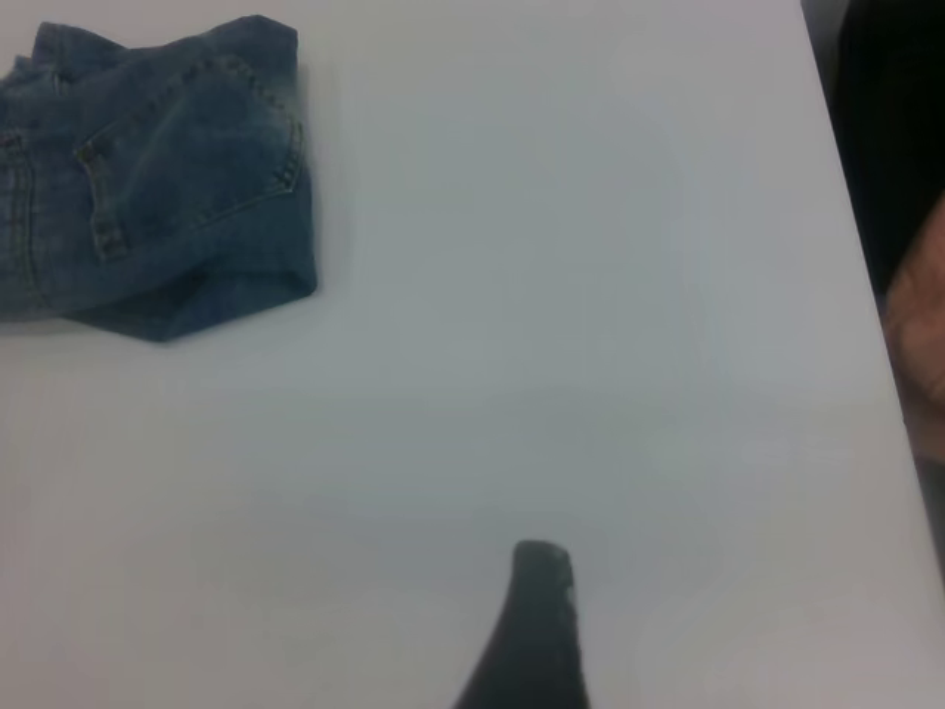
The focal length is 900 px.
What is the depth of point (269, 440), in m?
0.48
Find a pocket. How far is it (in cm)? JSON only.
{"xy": [208, 148], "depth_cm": 53.6}
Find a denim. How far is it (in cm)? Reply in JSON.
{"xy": [155, 183], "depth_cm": 52.2}
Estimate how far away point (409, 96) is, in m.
0.62
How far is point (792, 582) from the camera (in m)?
0.43
